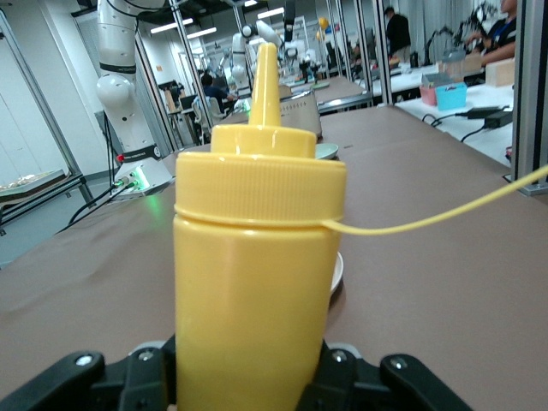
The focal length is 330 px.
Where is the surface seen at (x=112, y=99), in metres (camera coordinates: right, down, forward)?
(-0.507, -0.332, 1.020)

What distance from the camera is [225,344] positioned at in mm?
85

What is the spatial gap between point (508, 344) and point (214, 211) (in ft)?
1.17

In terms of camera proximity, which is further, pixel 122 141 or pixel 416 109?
pixel 416 109

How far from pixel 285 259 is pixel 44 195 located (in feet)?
6.64

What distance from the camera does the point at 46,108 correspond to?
5.810ft

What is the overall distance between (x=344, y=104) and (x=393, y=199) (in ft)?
5.74

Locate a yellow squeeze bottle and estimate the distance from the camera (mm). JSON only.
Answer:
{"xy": [253, 257], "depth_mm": 80}

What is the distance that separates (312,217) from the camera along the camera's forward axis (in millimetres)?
82

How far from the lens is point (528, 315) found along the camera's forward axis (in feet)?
1.10

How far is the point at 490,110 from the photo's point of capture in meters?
1.00

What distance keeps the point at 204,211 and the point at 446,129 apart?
1.12 metres

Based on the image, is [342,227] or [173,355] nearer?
[342,227]

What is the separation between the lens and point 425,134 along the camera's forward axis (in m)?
1.01

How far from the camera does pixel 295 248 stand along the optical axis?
8.1 centimetres

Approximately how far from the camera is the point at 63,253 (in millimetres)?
811

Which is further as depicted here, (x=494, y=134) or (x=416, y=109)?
(x=416, y=109)

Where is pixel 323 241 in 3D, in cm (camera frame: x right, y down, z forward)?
(1.2, 0.9, 8.4)
